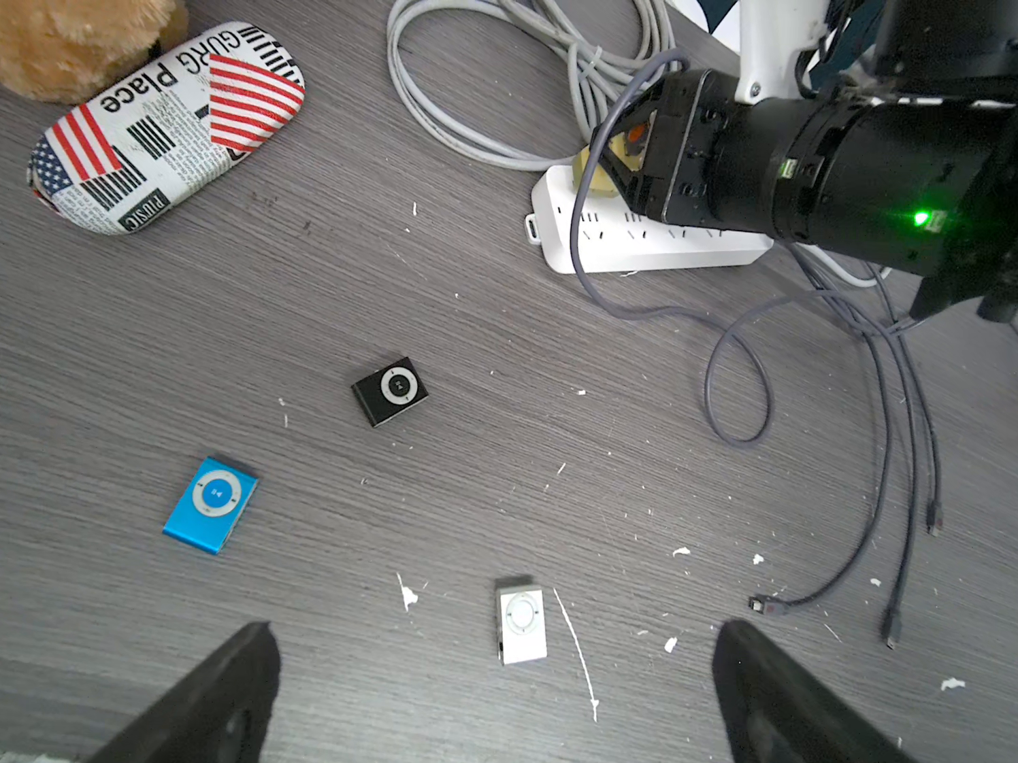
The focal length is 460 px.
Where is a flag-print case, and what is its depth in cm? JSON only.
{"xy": [167, 127], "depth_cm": 25.2}
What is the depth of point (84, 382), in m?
0.24
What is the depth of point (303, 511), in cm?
26.1
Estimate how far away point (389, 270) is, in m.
0.31
